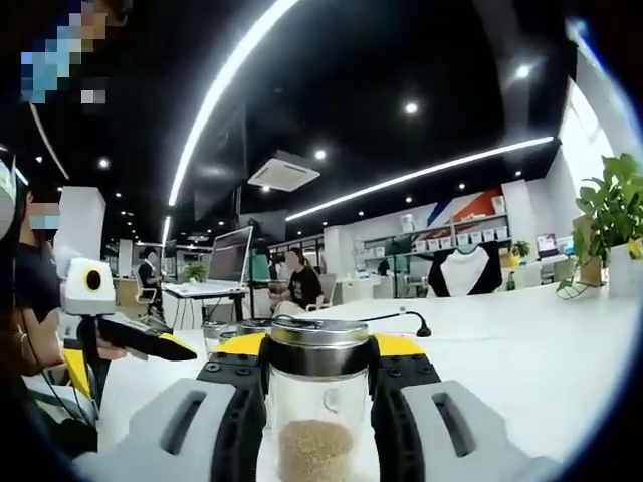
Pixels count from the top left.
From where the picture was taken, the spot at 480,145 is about 2.82 metres away.
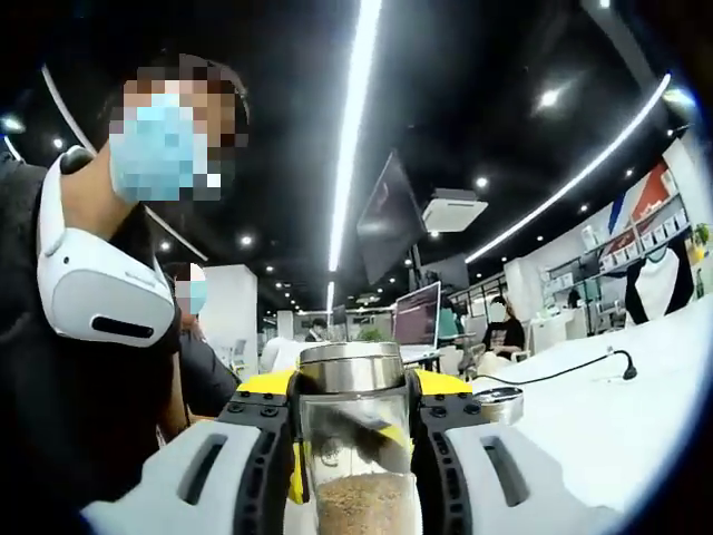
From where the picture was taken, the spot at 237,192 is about 2.92 metres away.
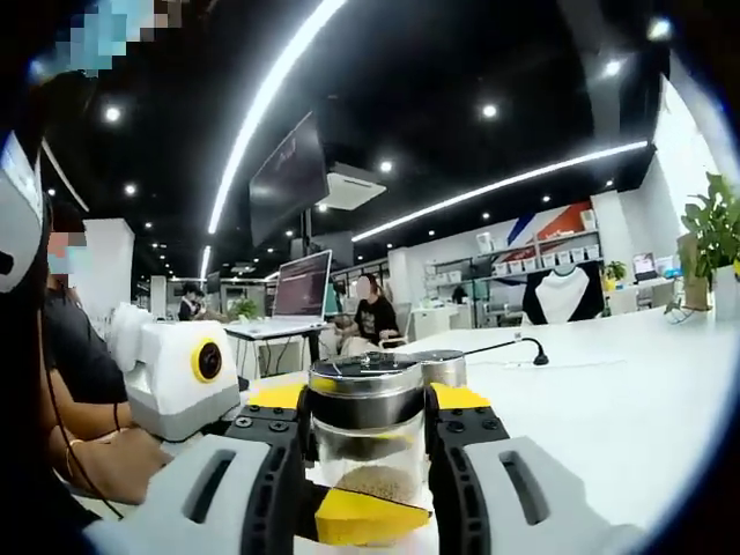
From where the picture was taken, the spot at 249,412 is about 0.07 metres away.
